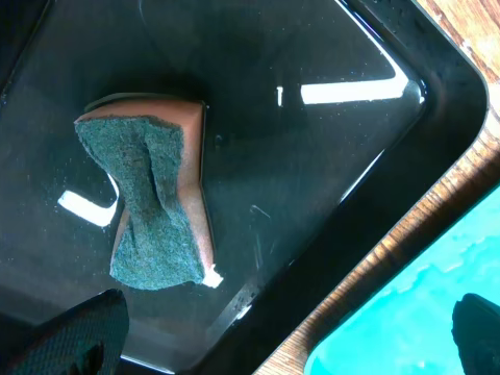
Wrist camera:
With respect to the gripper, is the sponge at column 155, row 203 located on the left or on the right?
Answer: left
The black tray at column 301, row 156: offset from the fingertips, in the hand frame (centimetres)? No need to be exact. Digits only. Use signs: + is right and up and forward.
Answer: [+1, +1, +11]
